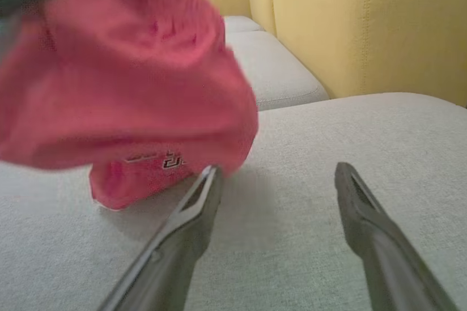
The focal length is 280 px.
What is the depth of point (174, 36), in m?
0.162
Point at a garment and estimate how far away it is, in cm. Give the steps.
Location: (117, 86)
Opposite edges: (43, 168), (217, 12)
Span in pixels = sqrt((217 - 43)^2 + (168 - 12)^2) = 234 px
True span ≈ 13.3 cm
Depth = focal length * true span / span in pixels = 280 * 13.3 / 234 = 15.9 cm
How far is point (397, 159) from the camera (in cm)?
29.8
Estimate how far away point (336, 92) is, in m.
0.730
